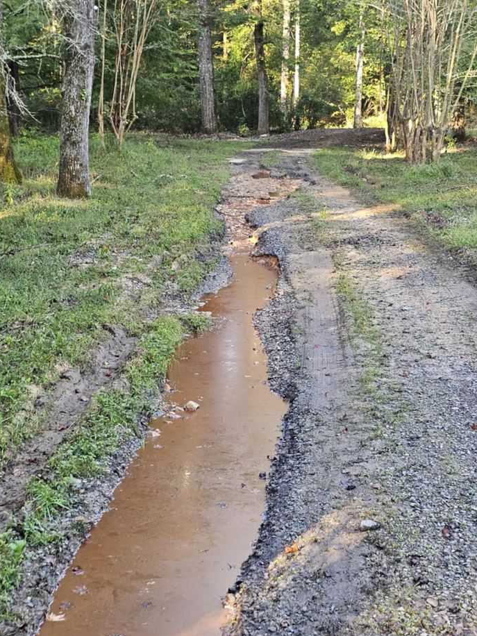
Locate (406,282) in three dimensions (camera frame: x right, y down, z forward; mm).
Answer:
(2315, -483, 8612)

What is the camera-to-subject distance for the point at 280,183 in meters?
17.1

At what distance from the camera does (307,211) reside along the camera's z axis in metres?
13.2

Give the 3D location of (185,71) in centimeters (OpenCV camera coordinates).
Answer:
(-226, -1055, 2688)

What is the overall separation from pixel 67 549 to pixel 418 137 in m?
16.9

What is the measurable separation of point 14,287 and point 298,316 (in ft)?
10.9

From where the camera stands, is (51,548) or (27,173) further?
(27,173)

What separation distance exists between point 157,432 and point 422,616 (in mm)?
2866

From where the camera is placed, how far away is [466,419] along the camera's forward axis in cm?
509

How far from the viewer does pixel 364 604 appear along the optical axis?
3.28m

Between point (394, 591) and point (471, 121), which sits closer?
point (394, 591)

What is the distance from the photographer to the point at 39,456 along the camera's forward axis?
4703 millimetres

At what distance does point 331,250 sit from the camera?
33.9ft

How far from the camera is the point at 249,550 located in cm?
400

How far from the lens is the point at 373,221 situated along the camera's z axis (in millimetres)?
12212

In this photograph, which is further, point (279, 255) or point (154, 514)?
point (279, 255)

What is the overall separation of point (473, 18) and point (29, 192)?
13569 millimetres

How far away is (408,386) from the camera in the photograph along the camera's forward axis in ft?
18.6

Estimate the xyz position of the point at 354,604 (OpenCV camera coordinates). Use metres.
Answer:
(0.61, 1.52, 3.29)

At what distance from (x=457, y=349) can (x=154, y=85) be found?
18.3 m

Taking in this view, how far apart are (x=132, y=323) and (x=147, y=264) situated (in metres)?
2.01

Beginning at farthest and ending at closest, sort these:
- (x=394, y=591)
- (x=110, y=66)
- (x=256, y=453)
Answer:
1. (x=110, y=66)
2. (x=256, y=453)
3. (x=394, y=591)

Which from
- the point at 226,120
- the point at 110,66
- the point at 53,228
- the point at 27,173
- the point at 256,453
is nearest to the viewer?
the point at 256,453
